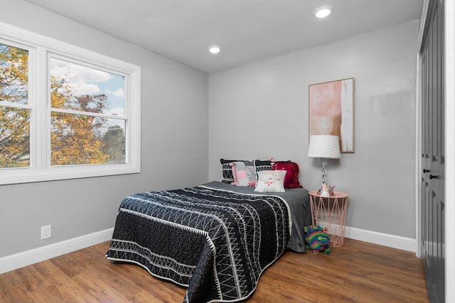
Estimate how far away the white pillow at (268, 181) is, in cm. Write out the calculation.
Edge pixels: (256, 181), (284, 181)
Actual size ≈ 33.9 cm
Size in the image = 284 − 256 = 28 px
Focal length ≈ 250 px
Distance = focal length × actual size / size in the image = 250 × 33.9 / 28 = 302.7 cm
